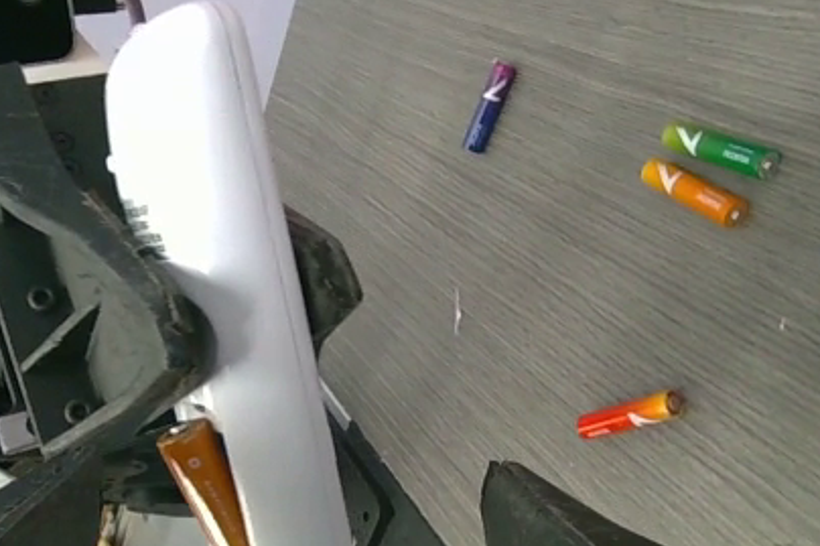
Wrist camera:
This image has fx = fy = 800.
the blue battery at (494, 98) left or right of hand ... Right.
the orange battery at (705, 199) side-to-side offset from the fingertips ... Right: 0.139 m.
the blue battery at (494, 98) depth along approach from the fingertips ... 0.259 m.
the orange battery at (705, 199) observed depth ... 0.271 m.
